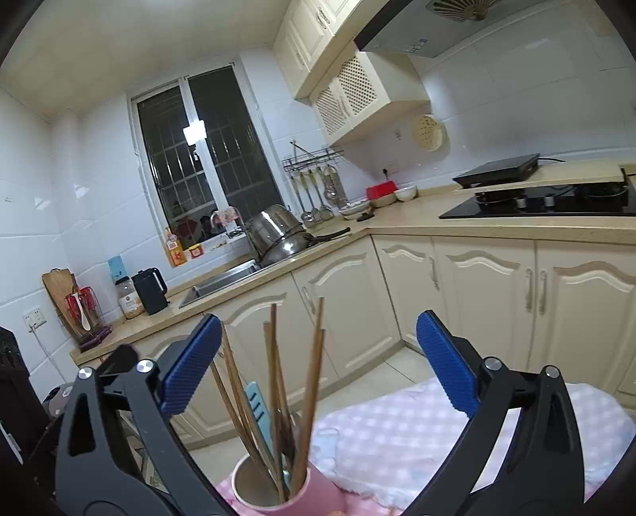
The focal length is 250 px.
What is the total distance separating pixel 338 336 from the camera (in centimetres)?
116.0

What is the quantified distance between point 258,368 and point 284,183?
3.859 feet

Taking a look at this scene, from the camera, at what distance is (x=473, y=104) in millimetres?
873

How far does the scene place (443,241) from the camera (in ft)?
2.524

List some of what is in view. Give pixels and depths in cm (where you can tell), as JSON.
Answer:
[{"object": "pink cup", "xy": [271, 497]}, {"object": "pink checked cloth", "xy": [398, 433], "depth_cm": 23.4}, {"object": "light blue utensil", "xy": [258, 409], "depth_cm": 18.6}]

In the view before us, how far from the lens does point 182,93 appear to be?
1.363m

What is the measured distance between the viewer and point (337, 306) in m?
1.145

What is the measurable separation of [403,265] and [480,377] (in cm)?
103.3

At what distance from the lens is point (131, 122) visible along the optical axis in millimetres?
1188

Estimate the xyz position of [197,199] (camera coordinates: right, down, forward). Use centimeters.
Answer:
(-82.9, -30.6, 149.4)

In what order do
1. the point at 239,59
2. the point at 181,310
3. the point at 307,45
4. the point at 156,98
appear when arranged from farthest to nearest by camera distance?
the point at 239,59 → the point at 156,98 → the point at 307,45 → the point at 181,310

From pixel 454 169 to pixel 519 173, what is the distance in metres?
0.705

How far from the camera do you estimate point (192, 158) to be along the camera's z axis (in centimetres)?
145.9

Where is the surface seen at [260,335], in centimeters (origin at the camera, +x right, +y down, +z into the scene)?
(-26.3, 40.7, 101.6)

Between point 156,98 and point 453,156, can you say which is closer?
point 453,156

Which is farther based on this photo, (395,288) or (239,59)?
(239,59)

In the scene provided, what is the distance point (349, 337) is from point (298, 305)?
33.3 cm

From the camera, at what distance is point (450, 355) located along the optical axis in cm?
7.6
